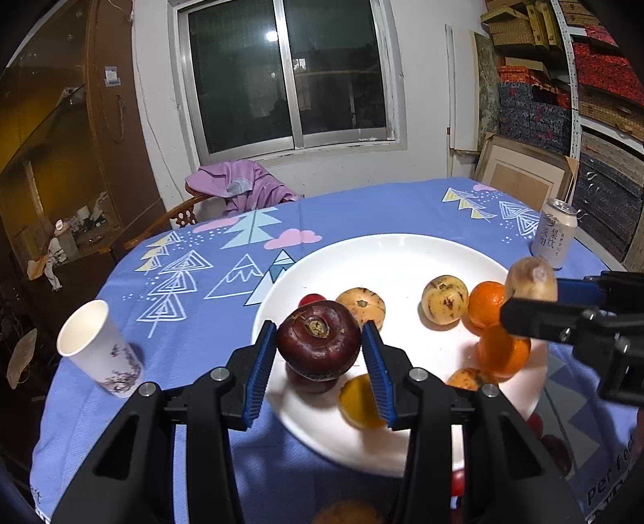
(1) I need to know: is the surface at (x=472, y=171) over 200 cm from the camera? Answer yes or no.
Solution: No
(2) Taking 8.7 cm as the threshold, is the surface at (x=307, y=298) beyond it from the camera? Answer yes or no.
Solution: Yes
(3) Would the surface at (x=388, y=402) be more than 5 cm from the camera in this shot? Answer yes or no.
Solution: Yes
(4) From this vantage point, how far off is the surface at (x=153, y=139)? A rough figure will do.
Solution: 96 cm
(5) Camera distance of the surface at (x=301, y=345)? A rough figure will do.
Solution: 11 cm
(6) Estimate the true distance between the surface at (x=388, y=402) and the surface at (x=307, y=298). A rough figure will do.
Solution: 15 cm
